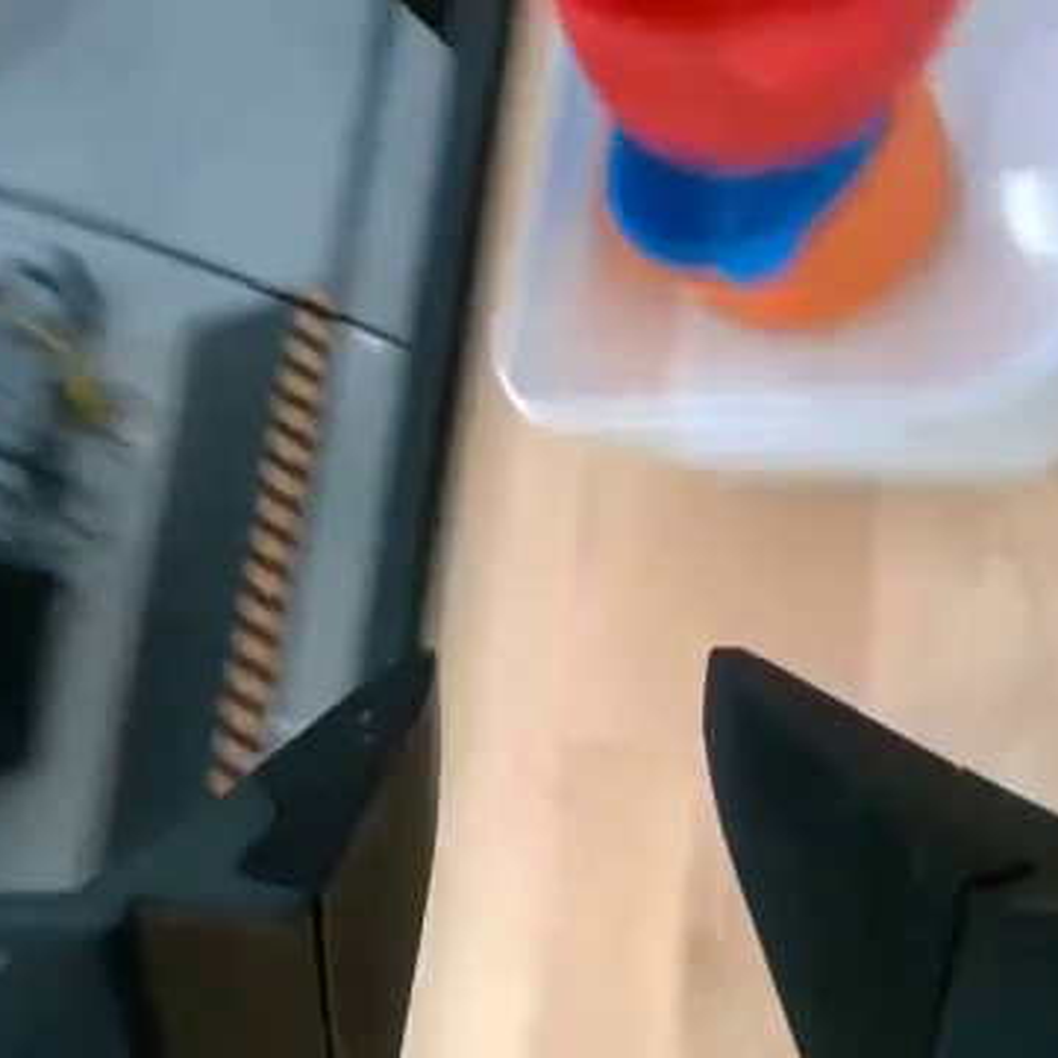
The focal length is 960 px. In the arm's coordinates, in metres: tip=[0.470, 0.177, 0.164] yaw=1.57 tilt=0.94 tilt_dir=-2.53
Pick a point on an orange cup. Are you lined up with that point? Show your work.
Orange cup: pixel (880, 239)
Spot straight below the gripper: (953, 811)
Offset right in the picture ≈ 0.015 m, ignoring height (the point only appears left of the landing spot because of the viewpoint)
Offset up in the picture ≈ 0.139 m
Picture right, in the arm's axes = (cos(yaw), sin(yaw)) = (cos(1.57), sin(1.57)) = (0.001, 1.000)
Picture up, in the arm's axes = (-sin(yaw), cos(yaw)) = (-1.000, 0.001)
Move = offset right × picture right + offset up × picture up = 0.015 × (0.001, 1.000) + 0.139 × (-1.000, 0.001) = (-0.139, 0.015) m
Goal = tip + move = (0.470, 0.177) + (-0.139, 0.015) = (0.331, 0.192) m
Length of the move = √((-0.139)² + 0.015²) = 0.140 m
Lined up (within 0.02 m)? 0.140 ≥ 0.02, so no
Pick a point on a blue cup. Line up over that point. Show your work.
Blue cup: pixel (721, 204)
Spot straight below the gripper: (953, 811)
Offset right in the picture ≈ -0.014 m
Offset up in the picture ≈ 0.144 m
Picture right, in the arm's axes = (cos(yaw), sin(yaw)) = (cos(1.57), sin(1.57)) = (0.001, 1.000)
Picture up, in the arm's axes = (-sin(yaw), cos(yaw)) = (-1.000, 0.001)
Move = offset right × picture right + offset up × picture up = -0.014 × (0.001, 1.000) + 0.144 × (-1.000, 0.001) = (-0.144, -0.014) m
Goal = tip + move = (0.470, 0.177) + (-0.144, -0.014) = (0.326, 0.163) m
Length of the move = √((-0.144)² + (-0.014)²) = 0.145 m
Lined up to begin with (within 0.02 m)? 0.145 ≥ 0.02, so no
